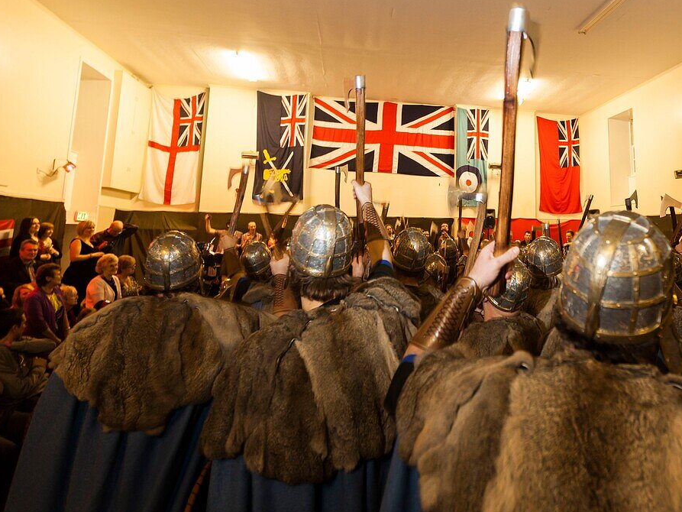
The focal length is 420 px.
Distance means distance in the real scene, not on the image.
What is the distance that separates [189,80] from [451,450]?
1273 cm

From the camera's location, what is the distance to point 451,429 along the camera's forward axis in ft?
3.06

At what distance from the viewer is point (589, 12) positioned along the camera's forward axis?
7716mm

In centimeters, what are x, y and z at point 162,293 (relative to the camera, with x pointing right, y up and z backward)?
(-106, -22, -250)

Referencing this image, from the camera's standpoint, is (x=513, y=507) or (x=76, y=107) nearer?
(x=513, y=507)

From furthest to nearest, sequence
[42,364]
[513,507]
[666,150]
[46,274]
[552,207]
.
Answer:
1. [552,207]
2. [666,150]
3. [46,274]
4. [42,364]
5. [513,507]

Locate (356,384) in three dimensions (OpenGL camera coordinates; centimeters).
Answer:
(5, -45, -147)

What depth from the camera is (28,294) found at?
16.0ft

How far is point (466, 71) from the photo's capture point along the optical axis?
33.8 feet

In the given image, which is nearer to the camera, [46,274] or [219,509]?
[219,509]

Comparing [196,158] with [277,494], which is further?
[196,158]

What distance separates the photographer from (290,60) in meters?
10.2

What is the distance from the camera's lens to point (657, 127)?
1003 cm

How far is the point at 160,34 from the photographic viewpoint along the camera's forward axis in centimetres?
929

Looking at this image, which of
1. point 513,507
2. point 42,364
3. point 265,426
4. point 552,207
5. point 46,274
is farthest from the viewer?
point 552,207

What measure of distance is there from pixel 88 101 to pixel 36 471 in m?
10.8

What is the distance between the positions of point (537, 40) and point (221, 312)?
72.6 inches

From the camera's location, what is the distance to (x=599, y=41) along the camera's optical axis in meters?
8.71

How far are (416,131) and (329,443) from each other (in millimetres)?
11881

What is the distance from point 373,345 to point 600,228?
82cm

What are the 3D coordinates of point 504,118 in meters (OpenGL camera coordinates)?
(0.57, 0.48, -1.42)

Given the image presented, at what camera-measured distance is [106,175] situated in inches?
408

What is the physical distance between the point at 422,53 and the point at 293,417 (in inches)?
393
